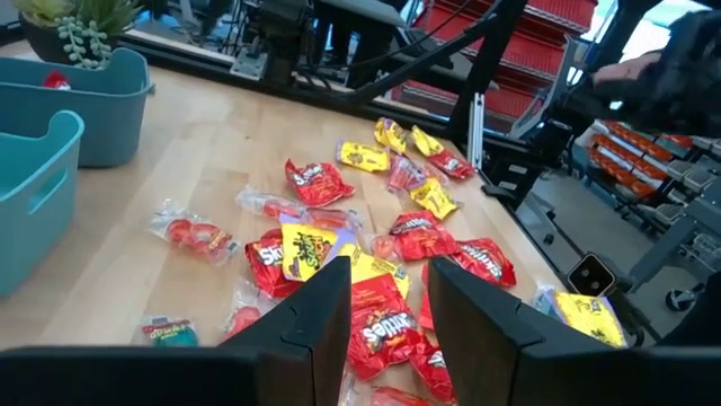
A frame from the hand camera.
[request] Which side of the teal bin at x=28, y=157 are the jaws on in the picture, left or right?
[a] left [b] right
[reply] [b]
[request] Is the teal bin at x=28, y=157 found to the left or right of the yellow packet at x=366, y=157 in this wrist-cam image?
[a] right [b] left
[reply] [b]
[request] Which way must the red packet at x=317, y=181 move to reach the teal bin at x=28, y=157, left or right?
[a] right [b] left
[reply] [b]
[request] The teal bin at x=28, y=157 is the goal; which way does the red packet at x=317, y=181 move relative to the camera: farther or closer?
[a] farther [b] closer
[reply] [b]
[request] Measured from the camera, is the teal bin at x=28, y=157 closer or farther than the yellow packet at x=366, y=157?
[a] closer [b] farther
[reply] [a]
